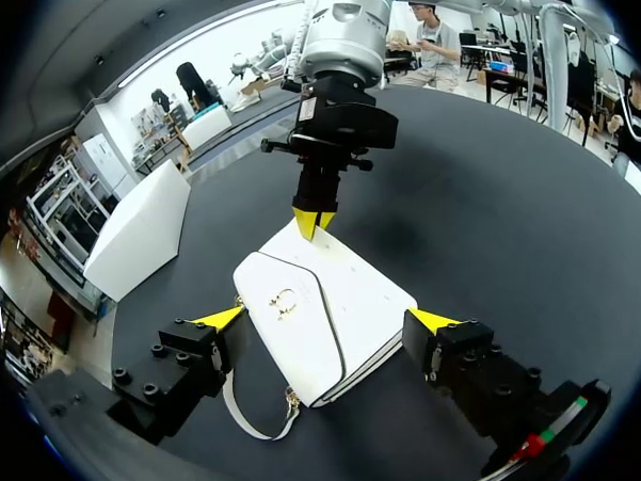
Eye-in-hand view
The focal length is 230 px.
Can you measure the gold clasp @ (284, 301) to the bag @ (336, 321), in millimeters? roughly 65 millimeters
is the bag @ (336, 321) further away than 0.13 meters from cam Yes.
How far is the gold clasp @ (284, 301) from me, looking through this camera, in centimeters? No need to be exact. I'd say 23 centimeters.
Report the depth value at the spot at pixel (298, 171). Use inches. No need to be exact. It's 20 inches away.
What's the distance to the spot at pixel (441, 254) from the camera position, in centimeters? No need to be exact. It's roughly 26 centimeters from the lens.
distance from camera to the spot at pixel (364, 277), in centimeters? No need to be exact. Approximately 21 centimeters.
